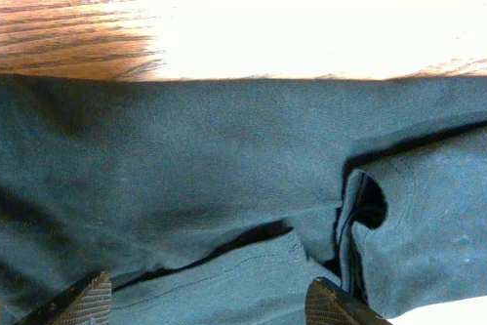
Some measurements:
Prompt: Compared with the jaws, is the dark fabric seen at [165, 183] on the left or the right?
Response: left

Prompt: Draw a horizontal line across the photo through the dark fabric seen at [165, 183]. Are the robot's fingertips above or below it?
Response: below

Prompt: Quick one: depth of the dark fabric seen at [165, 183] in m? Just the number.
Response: 0.174

